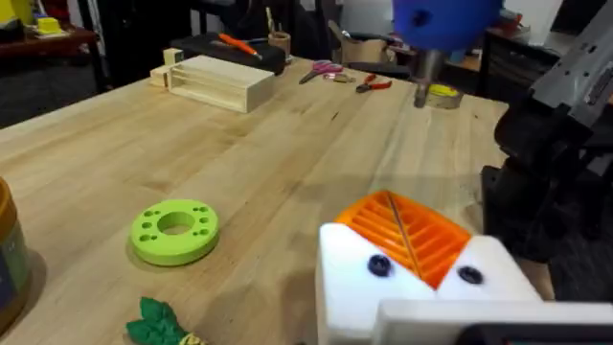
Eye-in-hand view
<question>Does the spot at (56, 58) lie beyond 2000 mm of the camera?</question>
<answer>yes</answer>
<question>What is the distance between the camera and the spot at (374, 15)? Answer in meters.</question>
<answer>2.082 m</answer>
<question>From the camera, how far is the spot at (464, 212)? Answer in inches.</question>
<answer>18.6 in</answer>
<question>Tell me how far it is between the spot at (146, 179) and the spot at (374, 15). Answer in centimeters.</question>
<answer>198.7 cm</answer>
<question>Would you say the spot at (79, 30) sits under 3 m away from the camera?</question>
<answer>yes</answer>
